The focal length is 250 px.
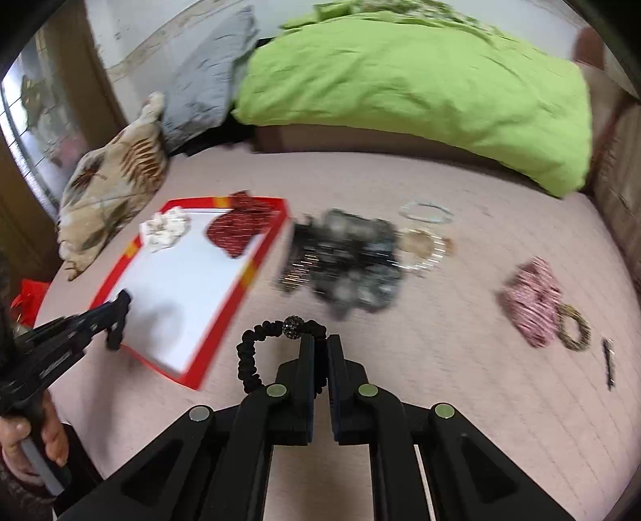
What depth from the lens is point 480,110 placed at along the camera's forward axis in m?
0.271

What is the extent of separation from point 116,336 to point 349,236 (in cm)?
23.0

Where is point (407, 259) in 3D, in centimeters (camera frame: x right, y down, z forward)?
(9.9, -0.2, 27.2)

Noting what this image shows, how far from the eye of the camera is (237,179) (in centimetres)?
47.3

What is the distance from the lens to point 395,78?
0.303m

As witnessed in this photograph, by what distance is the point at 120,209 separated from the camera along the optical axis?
432mm

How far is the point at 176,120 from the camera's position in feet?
1.656

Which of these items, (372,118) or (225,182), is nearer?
(372,118)

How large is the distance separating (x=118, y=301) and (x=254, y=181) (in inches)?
13.46

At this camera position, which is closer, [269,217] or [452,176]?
[269,217]

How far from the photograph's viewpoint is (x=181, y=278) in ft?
0.980

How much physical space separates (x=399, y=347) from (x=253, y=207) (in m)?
0.246

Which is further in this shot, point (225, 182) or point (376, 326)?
point (225, 182)

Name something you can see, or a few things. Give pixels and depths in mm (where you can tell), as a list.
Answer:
- beaded hair tie (279, 342)
- bed (461, 362): 186 mm

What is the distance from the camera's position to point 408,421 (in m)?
0.064

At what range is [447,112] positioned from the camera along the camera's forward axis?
0.299 metres

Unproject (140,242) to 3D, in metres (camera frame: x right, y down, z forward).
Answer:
(-0.320, -0.038, 0.359)

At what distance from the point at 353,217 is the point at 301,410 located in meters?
0.194
